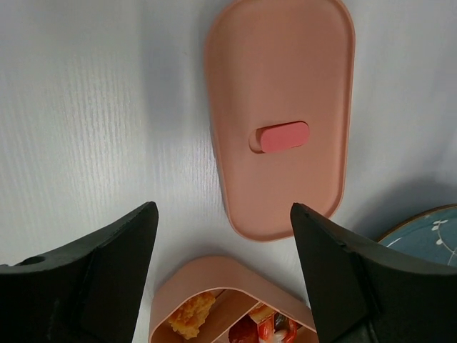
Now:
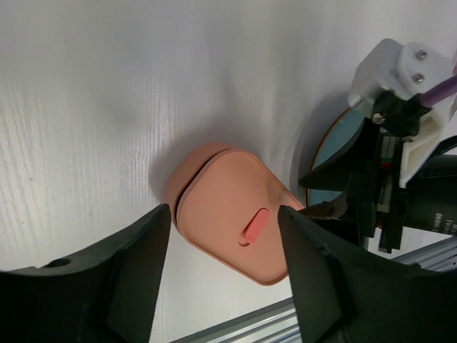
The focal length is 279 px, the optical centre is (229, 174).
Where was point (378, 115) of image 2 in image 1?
moved
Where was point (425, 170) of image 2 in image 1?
moved
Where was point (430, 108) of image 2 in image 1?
moved
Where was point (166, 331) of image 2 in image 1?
out of view
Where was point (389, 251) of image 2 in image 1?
moved
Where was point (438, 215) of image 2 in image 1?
moved
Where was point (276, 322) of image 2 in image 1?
out of view
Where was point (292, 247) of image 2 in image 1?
on the gripper
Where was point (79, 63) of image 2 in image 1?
[49, 191]
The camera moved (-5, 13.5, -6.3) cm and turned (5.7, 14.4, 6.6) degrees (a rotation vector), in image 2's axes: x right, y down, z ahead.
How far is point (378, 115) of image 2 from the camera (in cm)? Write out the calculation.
In image 1: it moved, so can't triangulate
Estimated depth ≈ 14.8 cm
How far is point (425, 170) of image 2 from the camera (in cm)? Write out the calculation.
In image 1: it moved, so can't triangulate
Estimated depth ≈ 19.2 cm
